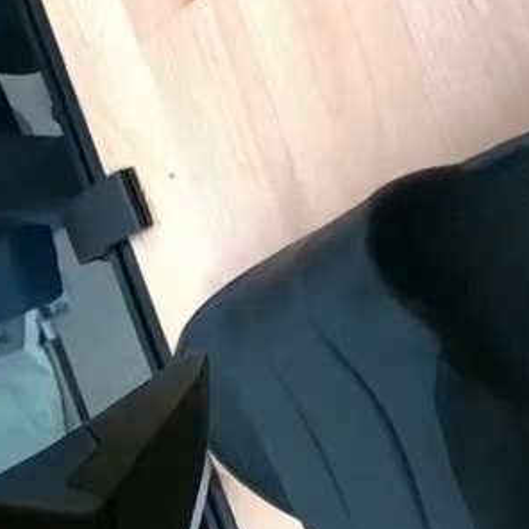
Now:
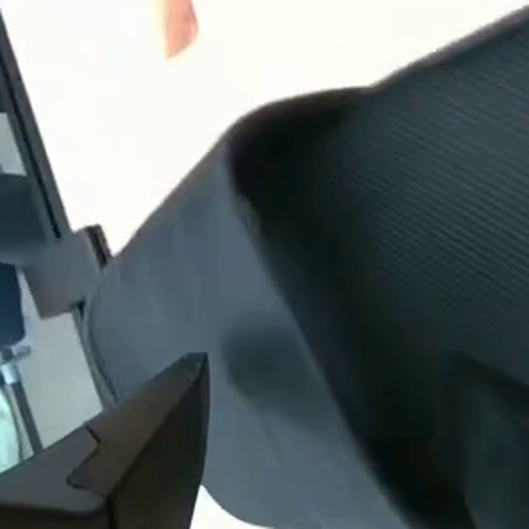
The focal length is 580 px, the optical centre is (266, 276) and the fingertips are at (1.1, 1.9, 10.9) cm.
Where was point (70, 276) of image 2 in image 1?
[105, 220]
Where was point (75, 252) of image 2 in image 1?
[109, 195]
